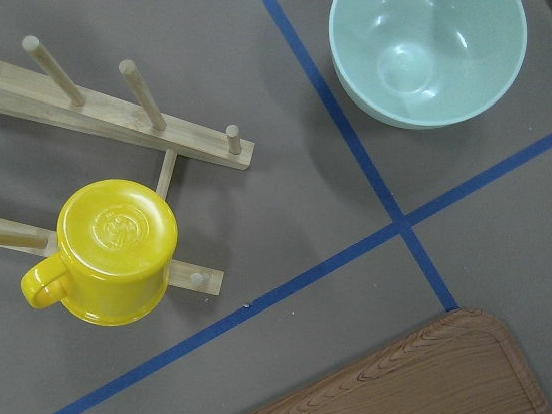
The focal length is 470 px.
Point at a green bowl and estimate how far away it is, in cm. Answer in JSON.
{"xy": [421, 64], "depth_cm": 36.4}
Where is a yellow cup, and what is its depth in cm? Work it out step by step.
Pixel: (107, 273)
Edges: (57, 238), (167, 266)
Span in pixels = √((167 - 57)² + (266 - 238)²) = 114 px
True span ≈ 6.1 cm
Distance = focal length × true span / span in pixels = 470 × 6.1 / 114 = 25.1 cm
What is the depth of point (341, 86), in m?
0.37
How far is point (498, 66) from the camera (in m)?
0.32
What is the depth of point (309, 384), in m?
0.35
